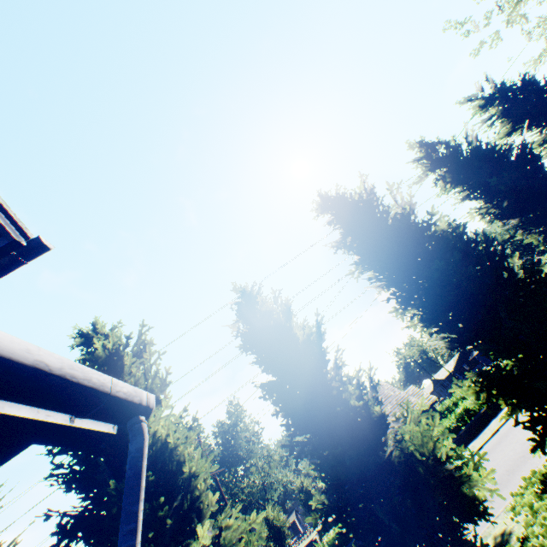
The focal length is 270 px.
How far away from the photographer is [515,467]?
11.2 metres

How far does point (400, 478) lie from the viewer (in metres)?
6.08

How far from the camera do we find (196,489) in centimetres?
700

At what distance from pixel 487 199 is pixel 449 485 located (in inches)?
417

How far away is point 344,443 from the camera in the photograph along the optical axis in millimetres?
6312

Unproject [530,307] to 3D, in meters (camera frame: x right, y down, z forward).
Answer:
(6.31, 0.83, 6.72)

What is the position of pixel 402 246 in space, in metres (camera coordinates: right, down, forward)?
(4.57, -0.96, 9.71)

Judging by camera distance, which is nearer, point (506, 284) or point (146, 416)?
point (146, 416)

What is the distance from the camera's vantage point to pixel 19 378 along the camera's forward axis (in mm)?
1188

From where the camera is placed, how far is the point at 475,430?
2022 cm

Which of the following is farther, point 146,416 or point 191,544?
point 191,544

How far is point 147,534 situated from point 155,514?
2.65 ft

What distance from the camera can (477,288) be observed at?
7402 mm

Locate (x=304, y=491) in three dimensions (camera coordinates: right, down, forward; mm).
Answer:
(5065, 35456, 44406)

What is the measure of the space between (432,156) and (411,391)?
75.6ft

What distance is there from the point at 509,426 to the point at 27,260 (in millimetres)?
23310

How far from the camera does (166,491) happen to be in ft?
24.1

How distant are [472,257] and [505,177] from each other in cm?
402

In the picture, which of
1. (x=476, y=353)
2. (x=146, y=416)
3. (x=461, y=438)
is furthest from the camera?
(x=476, y=353)

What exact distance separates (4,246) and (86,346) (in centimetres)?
809

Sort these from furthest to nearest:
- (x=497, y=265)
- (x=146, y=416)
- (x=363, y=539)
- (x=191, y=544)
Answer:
(x=497, y=265) → (x=191, y=544) → (x=363, y=539) → (x=146, y=416)

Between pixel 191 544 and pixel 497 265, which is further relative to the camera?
pixel 497 265

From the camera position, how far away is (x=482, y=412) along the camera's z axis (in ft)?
68.0
